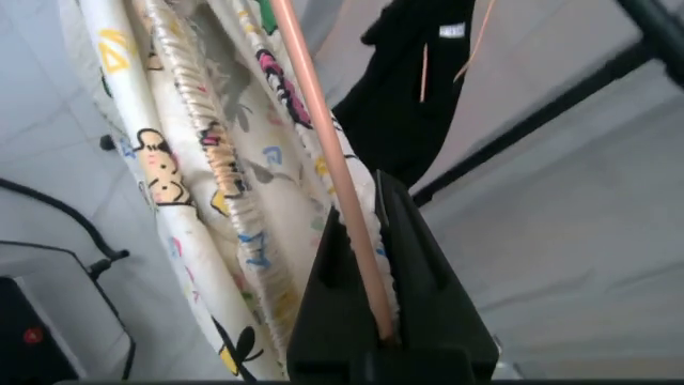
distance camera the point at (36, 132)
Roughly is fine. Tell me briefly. Depth: 1027 mm.
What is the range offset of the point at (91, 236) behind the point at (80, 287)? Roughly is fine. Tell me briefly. About 257 mm further away.
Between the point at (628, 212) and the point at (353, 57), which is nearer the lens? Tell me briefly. The point at (628, 212).
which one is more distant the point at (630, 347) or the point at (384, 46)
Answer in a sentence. My answer is the point at (630, 347).
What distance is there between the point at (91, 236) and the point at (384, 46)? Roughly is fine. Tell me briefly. Around 956 mm.
